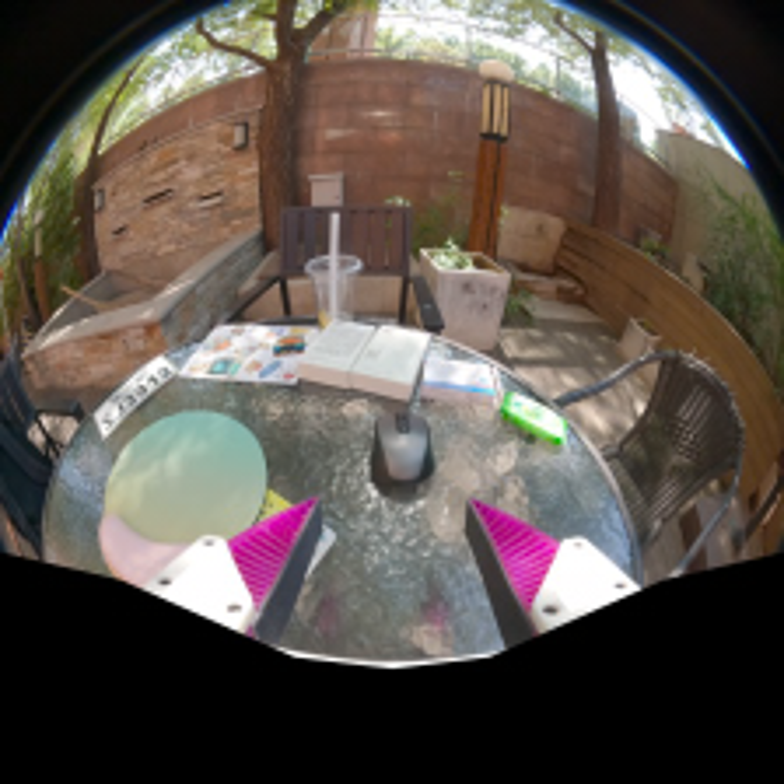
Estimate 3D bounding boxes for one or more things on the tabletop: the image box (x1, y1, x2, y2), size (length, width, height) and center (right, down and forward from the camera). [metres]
1. black computer mouse: [371, 413, 434, 494], [0.073, 0.060, 0.033], [0.009, 0.058, 0.296] m

